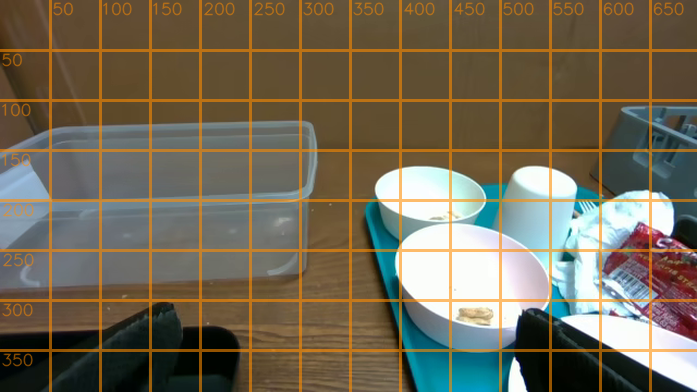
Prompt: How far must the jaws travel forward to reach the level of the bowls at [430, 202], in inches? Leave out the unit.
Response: 12.6

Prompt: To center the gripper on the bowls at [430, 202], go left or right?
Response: right

